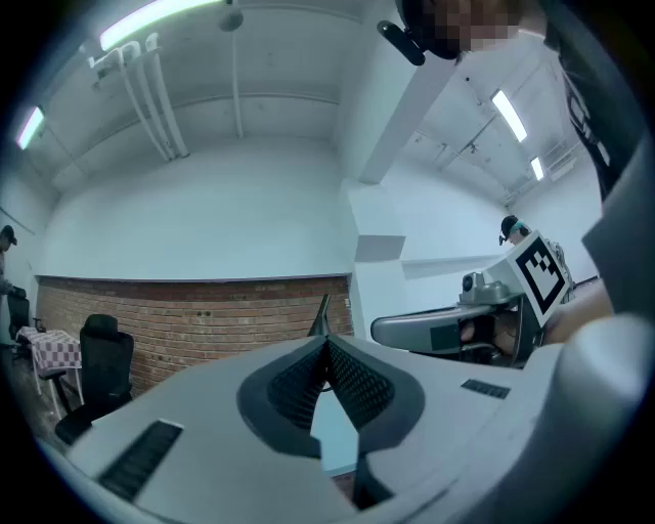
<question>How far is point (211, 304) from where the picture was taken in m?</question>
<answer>0.922 meters.</answer>
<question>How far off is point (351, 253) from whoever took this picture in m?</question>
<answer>1.099 meters.</answer>
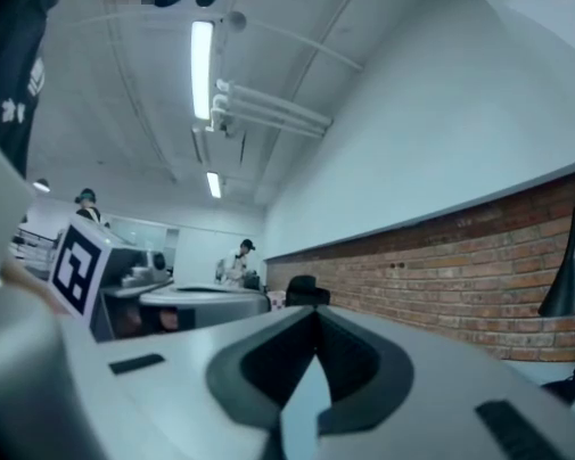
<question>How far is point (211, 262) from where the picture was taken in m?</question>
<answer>4.478 meters.</answer>
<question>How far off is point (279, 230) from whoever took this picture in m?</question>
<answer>3.282 meters.</answer>
